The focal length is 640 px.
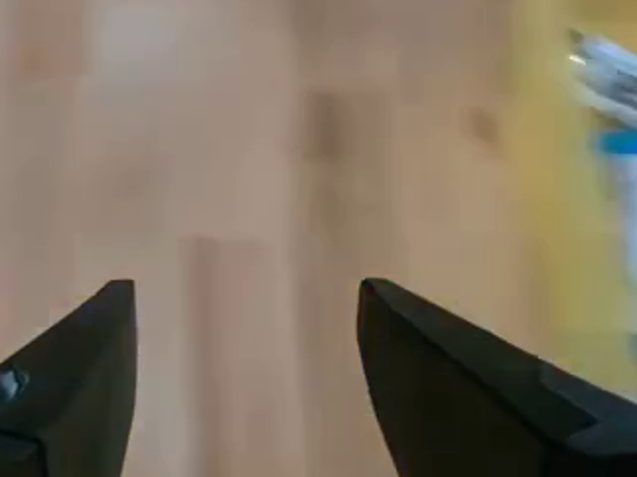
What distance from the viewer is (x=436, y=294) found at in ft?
0.843

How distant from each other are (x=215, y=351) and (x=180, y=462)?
4.1cm

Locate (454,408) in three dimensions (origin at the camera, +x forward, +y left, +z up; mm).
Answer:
(82, -16, -20)

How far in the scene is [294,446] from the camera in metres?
0.234

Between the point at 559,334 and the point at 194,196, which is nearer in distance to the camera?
the point at 559,334

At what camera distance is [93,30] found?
277 mm

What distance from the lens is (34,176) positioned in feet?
0.829

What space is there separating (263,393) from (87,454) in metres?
0.172

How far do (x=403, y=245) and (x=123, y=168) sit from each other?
0.384 feet

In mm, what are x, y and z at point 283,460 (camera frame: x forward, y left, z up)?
(232, 13, -78)

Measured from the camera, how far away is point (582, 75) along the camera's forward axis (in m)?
0.279

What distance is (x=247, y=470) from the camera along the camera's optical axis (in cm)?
22.9

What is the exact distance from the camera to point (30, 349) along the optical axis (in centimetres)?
7.2

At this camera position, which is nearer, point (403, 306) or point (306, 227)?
point (403, 306)

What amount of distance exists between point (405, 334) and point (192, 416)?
0.159 metres

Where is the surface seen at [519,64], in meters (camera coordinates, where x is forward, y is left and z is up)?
(0.271, -0.079, 0.070)

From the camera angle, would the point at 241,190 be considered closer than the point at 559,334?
No

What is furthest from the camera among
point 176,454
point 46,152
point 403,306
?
point 46,152

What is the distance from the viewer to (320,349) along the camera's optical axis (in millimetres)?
245

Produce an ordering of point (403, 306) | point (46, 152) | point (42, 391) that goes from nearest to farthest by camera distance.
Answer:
1. point (42, 391)
2. point (403, 306)
3. point (46, 152)

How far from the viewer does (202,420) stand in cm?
23.2

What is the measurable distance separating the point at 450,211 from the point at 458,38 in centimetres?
8.2

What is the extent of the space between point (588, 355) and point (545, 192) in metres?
0.062
